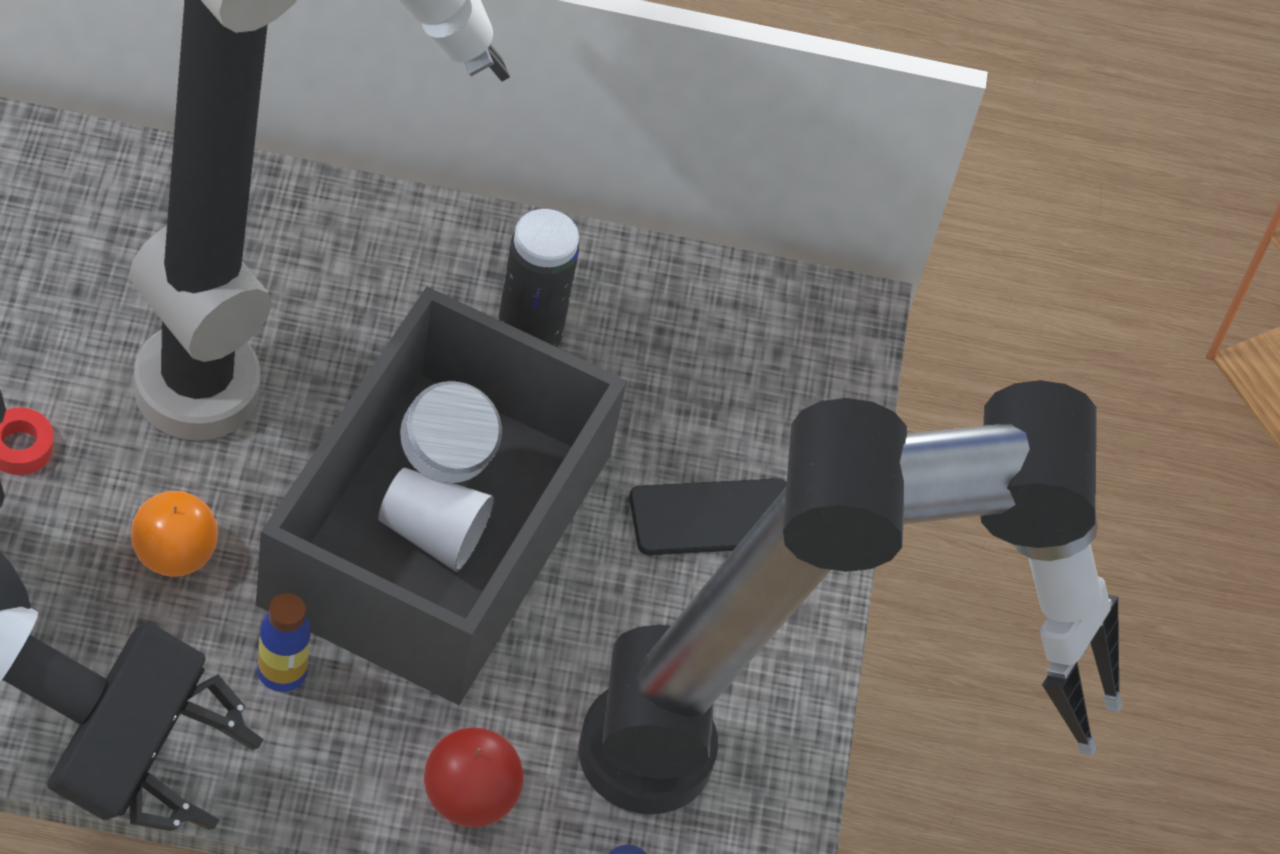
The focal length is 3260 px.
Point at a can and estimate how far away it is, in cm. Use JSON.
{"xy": [451, 432], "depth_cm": 284.2}
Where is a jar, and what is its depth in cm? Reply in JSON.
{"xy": [540, 274], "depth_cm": 291.7}
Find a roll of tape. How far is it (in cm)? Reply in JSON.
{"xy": [31, 454], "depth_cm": 287.3}
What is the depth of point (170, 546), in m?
2.794
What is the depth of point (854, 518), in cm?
239.2
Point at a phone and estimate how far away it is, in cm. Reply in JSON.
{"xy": [699, 514], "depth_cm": 294.4}
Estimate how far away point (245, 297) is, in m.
2.793
